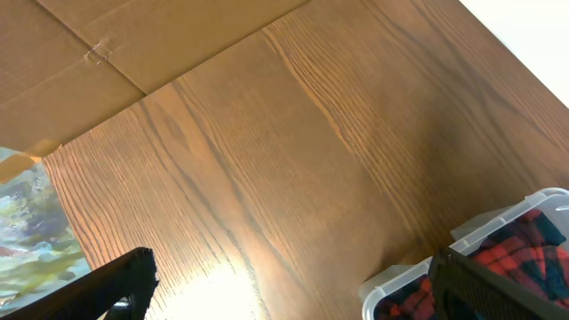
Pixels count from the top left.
Which one's further back, the spot at pixel column 268, row 197 or the spot at pixel column 33, row 202?
1: the spot at pixel column 268, row 197
2: the spot at pixel column 33, row 202
2
Can you tell how far the spot at pixel column 274, row 218 is from the camera?
1: 4383 millimetres
2: 978 millimetres
3: 462 millimetres
4: 2070 millimetres
3
Camera-to-spot at pixel column 330, row 115 range?
1: 1125 millimetres
2: 336 millimetres
3: 503 millimetres
4: 752 millimetres
3
Is the spot at pixel column 239, row 282 less than 270 millimetres away from where the picture was taken?
1: Yes
2: No
2
In three-dimensional space, how far apart are the spot at pixel column 330, row 115 and the spot at pixel column 554, row 90?
1: 392 millimetres
2: 815 millimetres
1
